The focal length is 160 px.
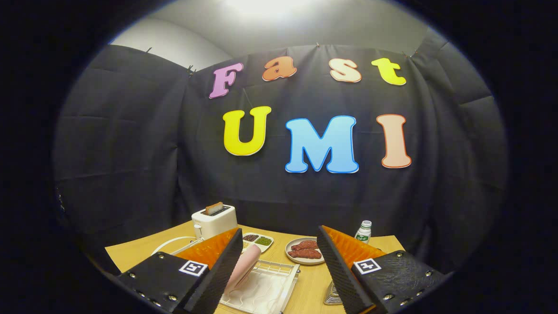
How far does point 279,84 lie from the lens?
866 mm

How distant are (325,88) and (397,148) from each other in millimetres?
530

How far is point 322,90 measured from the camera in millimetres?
776

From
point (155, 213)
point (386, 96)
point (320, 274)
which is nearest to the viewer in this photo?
point (320, 274)

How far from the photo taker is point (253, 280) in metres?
0.33

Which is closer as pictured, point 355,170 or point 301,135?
point 355,170

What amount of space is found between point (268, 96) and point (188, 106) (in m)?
0.71

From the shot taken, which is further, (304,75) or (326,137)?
(304,75)

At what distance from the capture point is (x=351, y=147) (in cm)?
69.5

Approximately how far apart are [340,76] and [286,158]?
0.65 m

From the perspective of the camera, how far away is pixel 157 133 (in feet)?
2.81

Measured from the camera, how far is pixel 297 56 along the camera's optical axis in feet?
2.84

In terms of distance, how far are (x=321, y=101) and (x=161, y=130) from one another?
1.09m

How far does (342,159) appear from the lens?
2.304 feet

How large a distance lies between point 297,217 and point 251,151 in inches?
18.54

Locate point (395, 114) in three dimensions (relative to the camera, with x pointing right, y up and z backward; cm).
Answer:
(61.0, 27.3, -63.2)

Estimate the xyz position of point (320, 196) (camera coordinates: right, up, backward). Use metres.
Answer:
(0.200, -0.217, -0.713)

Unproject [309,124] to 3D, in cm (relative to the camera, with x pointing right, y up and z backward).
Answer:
(15.7, 19.5, -77.3)

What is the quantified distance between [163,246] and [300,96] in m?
1.09

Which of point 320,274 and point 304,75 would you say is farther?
point 304,75

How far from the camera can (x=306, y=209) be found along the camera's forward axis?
0.72 m

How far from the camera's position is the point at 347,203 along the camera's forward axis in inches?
26.35

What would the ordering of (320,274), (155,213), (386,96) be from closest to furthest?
(320,274), (386,96), (155,213)
